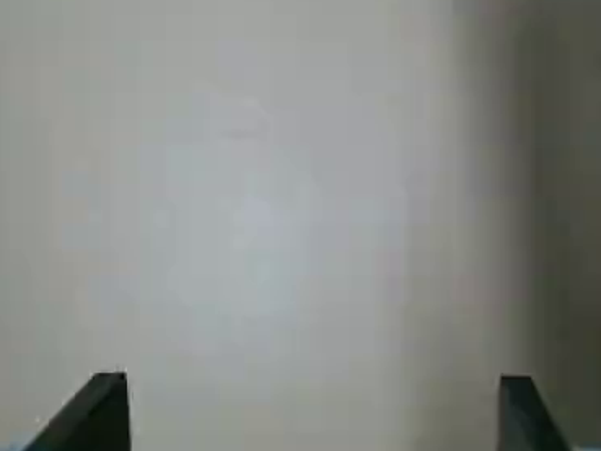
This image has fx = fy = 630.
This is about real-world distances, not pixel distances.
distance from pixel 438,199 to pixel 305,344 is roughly 209 millimeters
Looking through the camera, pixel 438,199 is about 630 millimeters away.
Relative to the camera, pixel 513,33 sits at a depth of 581 millimeters.
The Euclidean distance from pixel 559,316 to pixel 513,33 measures 295 millimeters.
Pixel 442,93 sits 603 millimeters from the camera.
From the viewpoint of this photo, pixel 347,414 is 699 millimeters away.
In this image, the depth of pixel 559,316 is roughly 648 millimeters.
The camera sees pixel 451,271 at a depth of 647 millimeters.
